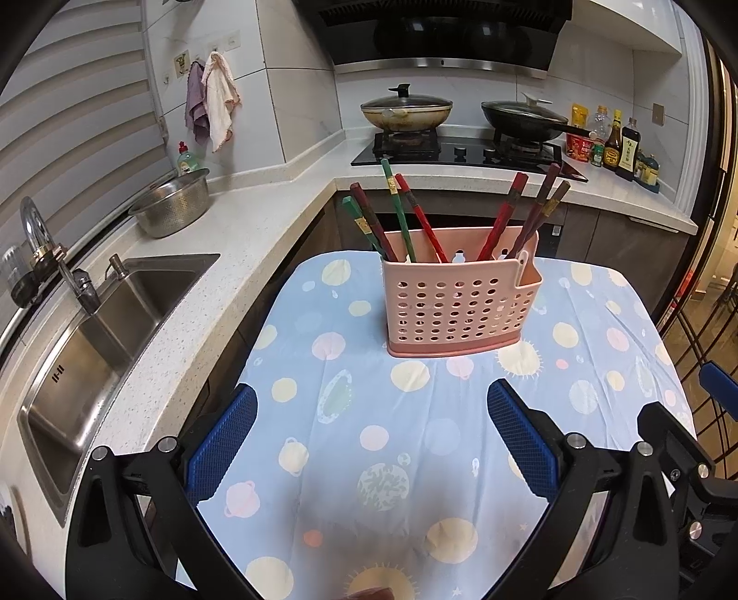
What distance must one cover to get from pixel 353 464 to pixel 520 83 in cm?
137.9

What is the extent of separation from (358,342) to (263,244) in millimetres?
264

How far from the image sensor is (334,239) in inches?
32.30

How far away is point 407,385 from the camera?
321 millimetres

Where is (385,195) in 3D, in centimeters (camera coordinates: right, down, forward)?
(4.5, -28.6, 74.8)

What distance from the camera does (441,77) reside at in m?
0.892

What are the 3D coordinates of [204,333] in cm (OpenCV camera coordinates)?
(-22.0, 4.6, 33.2)

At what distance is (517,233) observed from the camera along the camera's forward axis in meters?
0.296

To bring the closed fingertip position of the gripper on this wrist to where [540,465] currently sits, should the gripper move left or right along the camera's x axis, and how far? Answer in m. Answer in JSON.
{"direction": "right", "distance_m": 0.051}

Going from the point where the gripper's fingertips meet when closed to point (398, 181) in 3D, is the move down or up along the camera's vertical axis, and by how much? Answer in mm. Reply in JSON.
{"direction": "up", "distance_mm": 156}

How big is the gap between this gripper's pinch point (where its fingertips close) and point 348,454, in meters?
0.185

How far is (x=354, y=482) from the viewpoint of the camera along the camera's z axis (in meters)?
0.241

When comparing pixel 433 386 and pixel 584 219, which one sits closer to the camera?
pixel 433 386

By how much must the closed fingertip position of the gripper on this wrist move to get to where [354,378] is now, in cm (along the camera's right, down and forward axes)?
(-1.8, 6.0, 20.4)

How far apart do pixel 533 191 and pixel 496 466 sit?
67.5cm

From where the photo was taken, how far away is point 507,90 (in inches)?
33.45

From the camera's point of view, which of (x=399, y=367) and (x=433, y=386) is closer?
(x=433, y=386)

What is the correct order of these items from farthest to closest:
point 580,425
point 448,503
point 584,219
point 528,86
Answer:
point 528,86, point 584,219, point 580,425, point 448,503

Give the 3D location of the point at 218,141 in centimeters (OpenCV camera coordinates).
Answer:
(-41.5, -43.6, 61.2)

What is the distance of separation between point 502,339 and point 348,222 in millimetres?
613

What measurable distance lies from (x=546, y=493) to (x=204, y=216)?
2.798 feet

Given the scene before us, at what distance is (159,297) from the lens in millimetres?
568

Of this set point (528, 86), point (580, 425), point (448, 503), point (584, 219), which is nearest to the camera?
point (448, 503)

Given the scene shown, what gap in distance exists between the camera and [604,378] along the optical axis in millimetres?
275

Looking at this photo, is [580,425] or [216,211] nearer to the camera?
[580,425]

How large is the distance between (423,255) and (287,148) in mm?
640

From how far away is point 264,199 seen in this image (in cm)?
67.0
